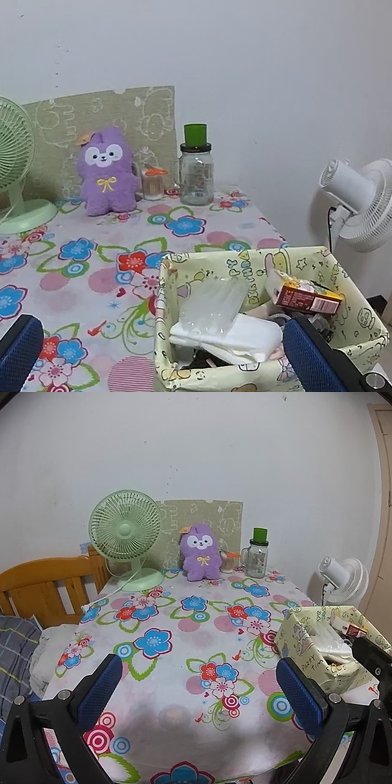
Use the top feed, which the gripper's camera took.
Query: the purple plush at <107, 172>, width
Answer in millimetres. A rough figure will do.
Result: 133 millimetres
